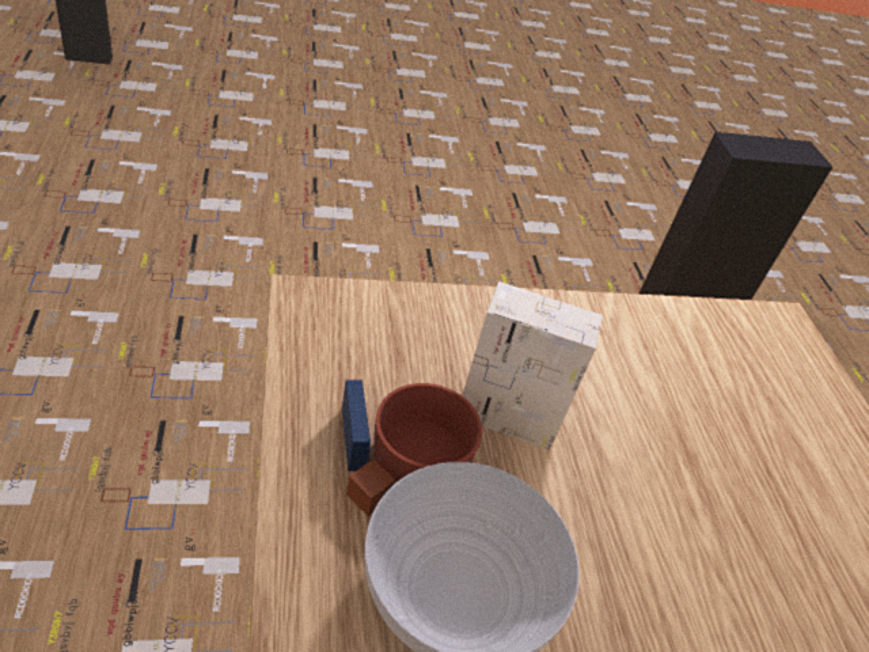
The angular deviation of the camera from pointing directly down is 47 deg.
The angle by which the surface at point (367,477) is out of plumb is 90 deg.
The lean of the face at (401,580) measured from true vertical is 60 deg.
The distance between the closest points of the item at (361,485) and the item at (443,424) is 7 millimetres.
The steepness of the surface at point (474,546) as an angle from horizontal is 28 deg.
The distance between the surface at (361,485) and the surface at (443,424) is 171 millimetres.
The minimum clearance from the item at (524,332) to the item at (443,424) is 22 millimetres.
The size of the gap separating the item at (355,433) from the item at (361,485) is 11 millimetres.
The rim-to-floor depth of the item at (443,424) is 66 millimetres.
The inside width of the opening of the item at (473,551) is 232 millimetres.
